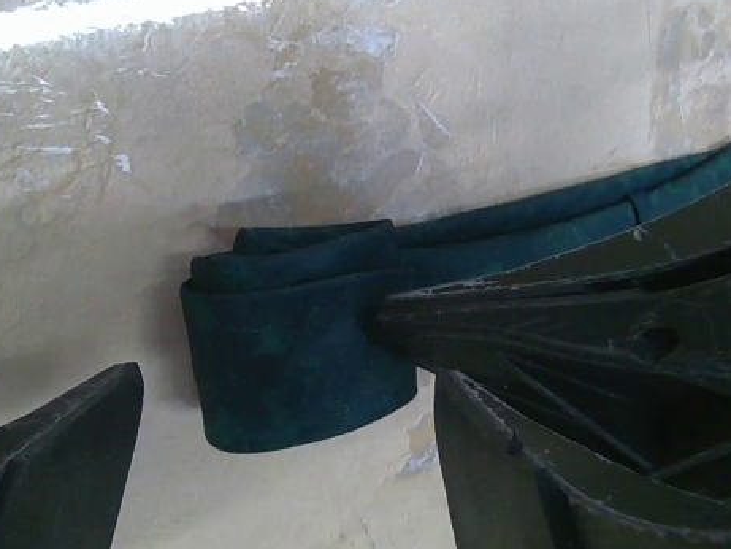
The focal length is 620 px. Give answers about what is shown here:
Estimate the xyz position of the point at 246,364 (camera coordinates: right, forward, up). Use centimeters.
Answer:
(-3.3, 16.9, -2.5)

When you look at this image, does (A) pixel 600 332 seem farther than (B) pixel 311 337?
No

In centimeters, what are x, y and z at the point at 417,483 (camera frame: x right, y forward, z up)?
(2.2, 27.1, -9.1)

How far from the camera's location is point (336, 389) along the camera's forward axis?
0.592 ft

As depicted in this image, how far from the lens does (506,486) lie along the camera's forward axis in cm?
9.6

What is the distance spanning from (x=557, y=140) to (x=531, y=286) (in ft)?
0.448

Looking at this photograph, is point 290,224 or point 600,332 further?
point 290,224

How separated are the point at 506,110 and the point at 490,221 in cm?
4.4

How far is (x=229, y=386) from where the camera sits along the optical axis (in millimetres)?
171

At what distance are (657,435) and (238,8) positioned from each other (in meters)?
0.160

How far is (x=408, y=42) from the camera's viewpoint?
216mm

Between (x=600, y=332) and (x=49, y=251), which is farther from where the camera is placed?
(x=49, y=251)

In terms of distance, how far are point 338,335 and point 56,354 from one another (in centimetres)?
8.1

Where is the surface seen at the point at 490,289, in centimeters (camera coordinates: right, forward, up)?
(3.2, 16.2, -0.4)

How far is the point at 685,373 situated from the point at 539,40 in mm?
171

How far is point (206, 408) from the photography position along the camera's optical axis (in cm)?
17.8

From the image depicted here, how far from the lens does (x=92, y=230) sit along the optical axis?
0.551 ft

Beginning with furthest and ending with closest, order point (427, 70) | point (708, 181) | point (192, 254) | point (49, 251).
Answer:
point (708, 181)
point (427, 70)
point (192, 254)
point (49, 251)

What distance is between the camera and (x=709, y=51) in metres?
0.323

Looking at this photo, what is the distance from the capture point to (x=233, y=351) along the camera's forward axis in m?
0.168

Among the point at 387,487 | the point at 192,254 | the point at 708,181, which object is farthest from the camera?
the point at 708,181

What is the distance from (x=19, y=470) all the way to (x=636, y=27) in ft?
0.979

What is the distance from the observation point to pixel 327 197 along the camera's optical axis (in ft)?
0.691
